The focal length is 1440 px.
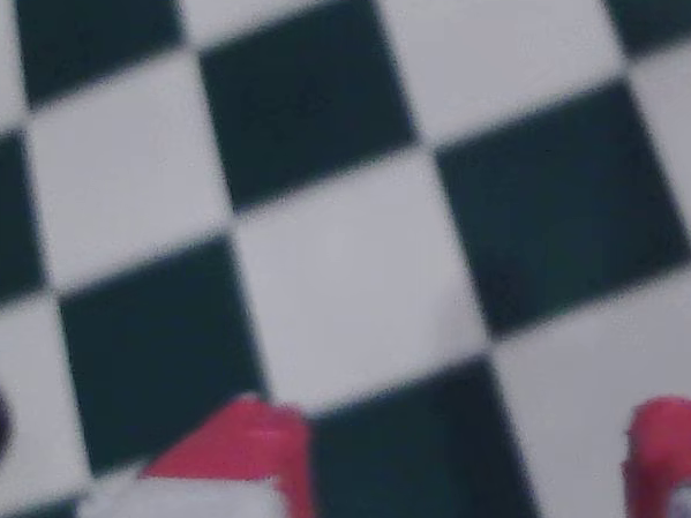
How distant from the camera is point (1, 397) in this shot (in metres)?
0.249

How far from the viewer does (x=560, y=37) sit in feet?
0.789

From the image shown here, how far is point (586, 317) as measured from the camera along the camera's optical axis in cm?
22.4

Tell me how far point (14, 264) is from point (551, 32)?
0.348 feet

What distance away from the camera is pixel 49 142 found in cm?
26.4

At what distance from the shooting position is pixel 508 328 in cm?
22.7

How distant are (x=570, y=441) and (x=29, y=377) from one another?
0.317ft

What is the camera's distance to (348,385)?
231 millimetres

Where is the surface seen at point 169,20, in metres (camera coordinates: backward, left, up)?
(-0.264, 0.034, 0.045)

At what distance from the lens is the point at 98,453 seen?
9.43 inches

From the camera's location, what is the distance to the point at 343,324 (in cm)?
23.5

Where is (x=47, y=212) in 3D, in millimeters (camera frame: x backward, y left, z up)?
(-258, 55, 8)

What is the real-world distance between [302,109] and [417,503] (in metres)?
0.073

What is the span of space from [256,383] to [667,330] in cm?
6.8

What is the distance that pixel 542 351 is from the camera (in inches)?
8.81

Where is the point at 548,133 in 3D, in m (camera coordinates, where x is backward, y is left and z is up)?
(-0.235, -0.034, 0.021)

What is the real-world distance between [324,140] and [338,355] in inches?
1.53

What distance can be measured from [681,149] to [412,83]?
0.048 metres
